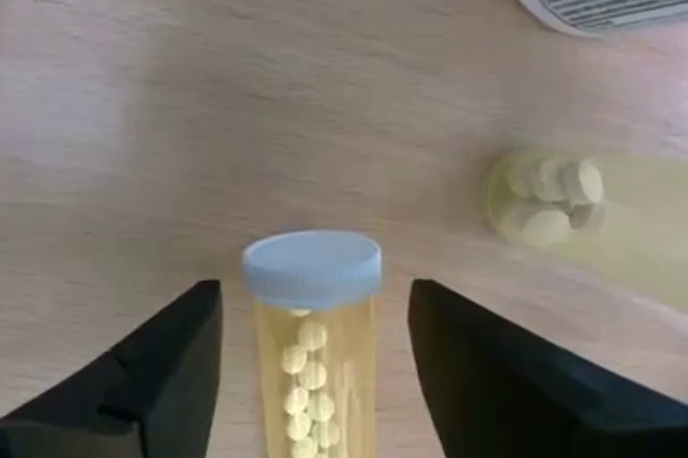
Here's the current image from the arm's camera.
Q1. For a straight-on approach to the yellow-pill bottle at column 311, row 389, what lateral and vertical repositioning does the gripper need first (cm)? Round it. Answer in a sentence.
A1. For the TCP to aim directly at the yellow-pill bottle at column 311, row 389, the required in-plane correction is 0 cm to the left and 2 cm down.

